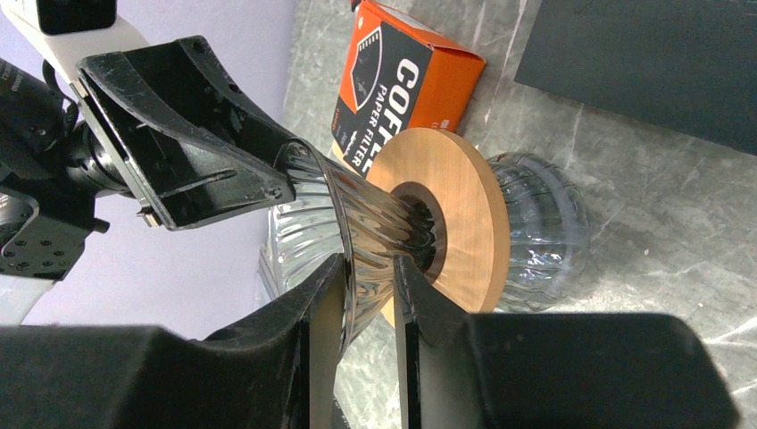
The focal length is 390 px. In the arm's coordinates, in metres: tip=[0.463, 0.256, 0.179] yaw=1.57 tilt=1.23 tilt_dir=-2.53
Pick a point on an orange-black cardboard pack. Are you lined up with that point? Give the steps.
Orange-black cardboard pack: pixel (411, 71)
Spot straight below the gripper: (476, 253)
Error right in the image ≈ -0.117 m
Error up in the image ≈ 0.130 m
Image right, in the arm's axes = (cos(yaw), sin(yaw)) = (cos(1.57), sin(1.57)) = (0.001, 1.000)
Image up, in the arm's axes = (-sin(yaw), cos(yaw)) = (-1.000, 0.001)
Move = error right × image right + error up × image up = -0.117 × (0.001, 1.000) + 0.130 × (-1.000, 0.001) = (-0.130, -0.117) m
New position = tip + move = (0.463, 0.256) + (-0.130, -0.117) = (0.333, 0.139) m
Distance to move = √((-0.130)² + (-0.117)²) = 0.175 m
Lined up (within 0.02 m)? 0.175 ≥ 0.02, so no
